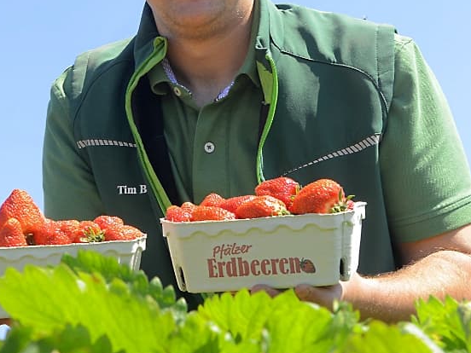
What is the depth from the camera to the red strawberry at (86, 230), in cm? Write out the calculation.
Opposite edges: (73, 235), (104, 235)
Real span across the view ≈ 7.1 cm
Span in pixels = 104 - 73 = 31 px
Focal length ≈ 1000 px
Depth = focal length × real span / span in pixels = 1000 × 7.1 / 31 = 229.0 cm
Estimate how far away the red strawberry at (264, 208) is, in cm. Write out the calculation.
Opposite edges: (234, 211), (286, 207)
Real span across the view ≈ 12.0 cm
Span in pixels = √((286 - 234)² + (211 - 207)²) = 52 px
Depth = focal length × real span / span in pixels = 1000 × 12.0 / 52 = 230.8 cm
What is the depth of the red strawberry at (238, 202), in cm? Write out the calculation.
Opposite edges: (220, 204), (253, 198)
Real span across the view ≈ 8.0 cm
Span in pixels = √((253 - 220)² + (204 - 198)²) = 34 px
Depth = focal length × real span / span in pixels = 1000 × 8.0 / 34 = 235.3 cm
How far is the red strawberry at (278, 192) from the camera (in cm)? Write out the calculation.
Opposite edges: (260, 183), (295, 195)
Real span across the view ≈ 9.1 cm
Span in pixels = √((295 - 260)² + (195 - 183)²) = 37 px
Depth = focal length × real span / span in pixels = 1000 × 9.1 / 37 = 245.9 cm
